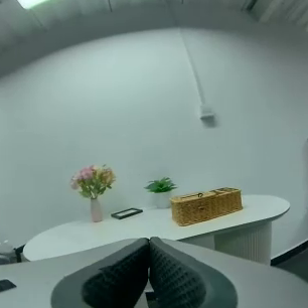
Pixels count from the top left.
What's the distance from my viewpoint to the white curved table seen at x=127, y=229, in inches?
24.2
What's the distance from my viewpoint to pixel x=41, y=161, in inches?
39.8
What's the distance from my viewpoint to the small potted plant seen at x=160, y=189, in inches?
34.5
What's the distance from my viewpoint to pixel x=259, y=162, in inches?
42.0
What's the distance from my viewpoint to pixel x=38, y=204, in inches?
38.1
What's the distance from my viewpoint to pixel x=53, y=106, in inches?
42.1
